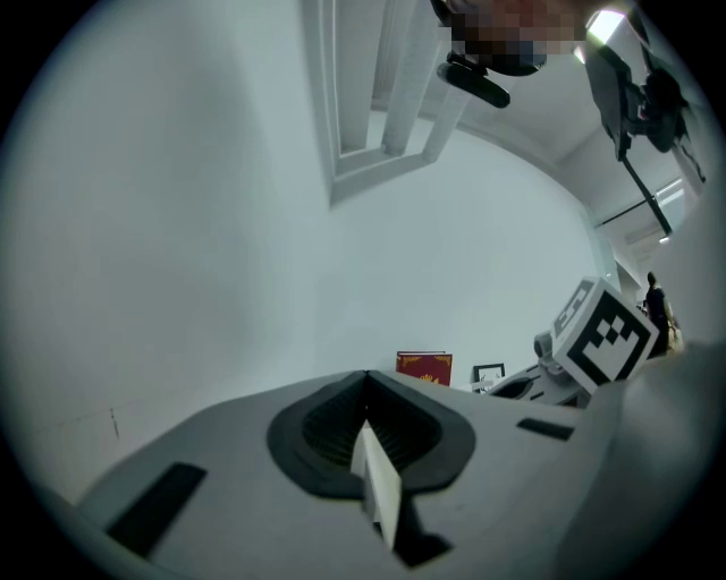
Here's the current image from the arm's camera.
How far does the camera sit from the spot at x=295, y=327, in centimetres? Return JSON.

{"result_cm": 38.4}

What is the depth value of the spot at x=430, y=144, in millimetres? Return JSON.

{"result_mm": 688}

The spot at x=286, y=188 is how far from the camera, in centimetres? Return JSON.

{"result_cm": 27.8}

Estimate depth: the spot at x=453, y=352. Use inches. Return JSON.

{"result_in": 23.4}

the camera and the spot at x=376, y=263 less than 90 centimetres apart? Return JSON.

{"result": true}

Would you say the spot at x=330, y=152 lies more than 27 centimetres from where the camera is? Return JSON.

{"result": true}

